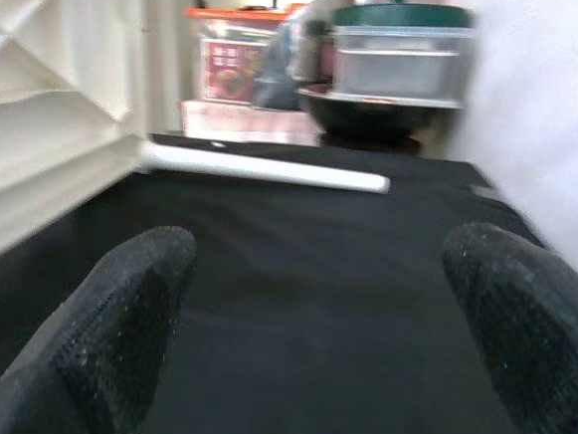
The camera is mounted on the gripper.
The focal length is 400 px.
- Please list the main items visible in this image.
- White rod, black surface, plastic containers, dark bowl, bag, gripper fingers
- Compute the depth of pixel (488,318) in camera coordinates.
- 8.1cm.
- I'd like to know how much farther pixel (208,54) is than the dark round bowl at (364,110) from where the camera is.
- 26.2cm.
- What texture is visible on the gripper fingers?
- Fine ridges with pale specks
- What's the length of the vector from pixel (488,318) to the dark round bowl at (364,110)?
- 78.4cm.
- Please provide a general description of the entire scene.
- Two dark gripper fingers extend into the foreground over a black surface, on which a white rod lies. Behind it are stored items, including clear plastic containers, a dark bowl and a bag. A cream-coloured panelled structure stands on the left, and a pale wall is on the right.
